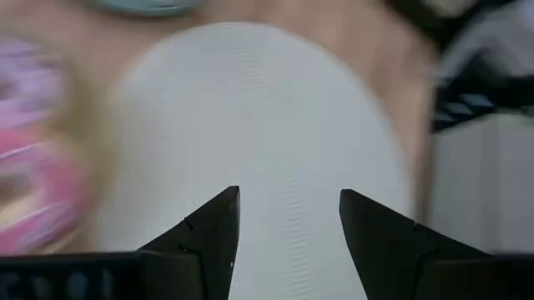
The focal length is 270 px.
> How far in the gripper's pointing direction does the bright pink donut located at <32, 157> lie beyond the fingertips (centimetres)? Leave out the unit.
6.5
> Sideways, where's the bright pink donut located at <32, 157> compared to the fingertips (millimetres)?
left by 164
